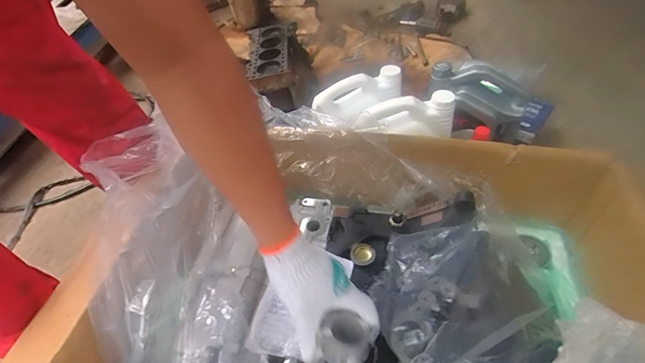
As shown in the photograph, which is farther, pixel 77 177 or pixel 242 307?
pixel 77 177

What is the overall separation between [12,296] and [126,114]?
0.340 meters

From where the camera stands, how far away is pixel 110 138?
2.196 ft

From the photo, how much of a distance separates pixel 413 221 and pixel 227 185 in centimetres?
35.7

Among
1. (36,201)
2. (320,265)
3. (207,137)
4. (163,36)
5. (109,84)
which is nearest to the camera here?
(163,36)

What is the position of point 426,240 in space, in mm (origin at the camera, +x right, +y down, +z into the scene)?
(161, 90, 548)

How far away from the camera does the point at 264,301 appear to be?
0.539 m

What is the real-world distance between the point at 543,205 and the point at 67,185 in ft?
4.136

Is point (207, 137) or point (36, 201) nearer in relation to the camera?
point (207, 137)

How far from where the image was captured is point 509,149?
1.851 ft

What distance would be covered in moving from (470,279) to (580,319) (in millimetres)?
127

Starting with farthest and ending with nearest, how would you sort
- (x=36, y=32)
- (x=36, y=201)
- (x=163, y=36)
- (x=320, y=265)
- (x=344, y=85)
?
(x=36, y=201) → (x=344, y=85) → (x=36, y=32) → (x=320, y=265) → (x=163, y=36)

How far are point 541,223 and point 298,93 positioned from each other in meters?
0.709

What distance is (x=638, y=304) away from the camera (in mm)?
615

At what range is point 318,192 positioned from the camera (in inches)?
27.27

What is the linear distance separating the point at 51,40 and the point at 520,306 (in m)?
0.773

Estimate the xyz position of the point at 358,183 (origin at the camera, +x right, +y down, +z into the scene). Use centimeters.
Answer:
(6.7, 0.4, 66.1)

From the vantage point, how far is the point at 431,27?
1483 mm

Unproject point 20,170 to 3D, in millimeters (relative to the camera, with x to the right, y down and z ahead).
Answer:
(-936, -33, 1097)

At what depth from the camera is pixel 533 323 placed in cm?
49.8

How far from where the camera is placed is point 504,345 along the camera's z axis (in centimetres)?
44.8

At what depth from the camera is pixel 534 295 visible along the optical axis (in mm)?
537

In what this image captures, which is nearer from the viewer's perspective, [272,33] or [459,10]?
[272,33]
